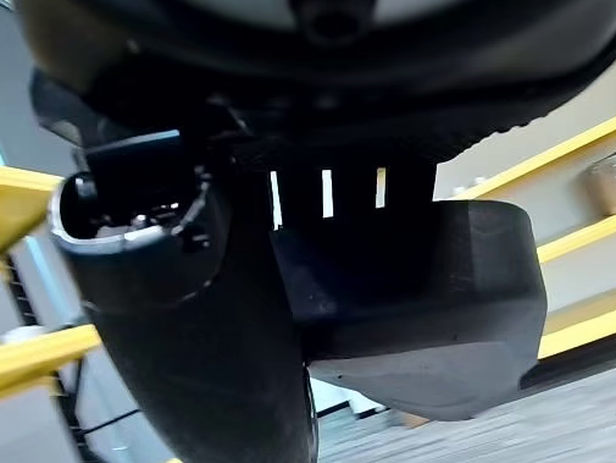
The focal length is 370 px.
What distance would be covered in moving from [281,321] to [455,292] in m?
0.044

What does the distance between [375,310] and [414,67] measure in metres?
0.055

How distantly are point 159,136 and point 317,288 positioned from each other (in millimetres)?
50

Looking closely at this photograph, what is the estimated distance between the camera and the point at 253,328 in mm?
68

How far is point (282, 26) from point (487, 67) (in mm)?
27

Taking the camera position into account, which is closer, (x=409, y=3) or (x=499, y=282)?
(x=409, y=3)

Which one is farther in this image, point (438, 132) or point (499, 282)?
point (499, 282)

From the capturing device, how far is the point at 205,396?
0.228ft

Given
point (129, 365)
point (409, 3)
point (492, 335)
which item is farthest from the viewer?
point (492, 335)

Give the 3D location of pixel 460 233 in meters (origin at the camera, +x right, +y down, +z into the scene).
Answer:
(0.041, 0.001, 0.097)

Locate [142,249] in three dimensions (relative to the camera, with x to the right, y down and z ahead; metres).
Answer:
(-0.025, 0.003, 0.055)

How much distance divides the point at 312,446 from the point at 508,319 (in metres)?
0.061

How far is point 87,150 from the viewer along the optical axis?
59 mm

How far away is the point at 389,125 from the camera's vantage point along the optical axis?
0.189ft

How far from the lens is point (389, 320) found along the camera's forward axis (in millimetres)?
86

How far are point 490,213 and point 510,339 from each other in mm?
34

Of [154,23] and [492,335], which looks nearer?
[154,23]

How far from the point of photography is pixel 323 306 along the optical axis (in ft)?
0.284

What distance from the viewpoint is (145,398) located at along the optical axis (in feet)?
0.229

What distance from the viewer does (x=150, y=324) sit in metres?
0.061

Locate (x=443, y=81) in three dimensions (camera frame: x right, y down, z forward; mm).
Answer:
(18, -20, 51)

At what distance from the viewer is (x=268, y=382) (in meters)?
0.073

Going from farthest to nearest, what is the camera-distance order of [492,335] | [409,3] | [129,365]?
[492,335] > [129,365] > [409,3]
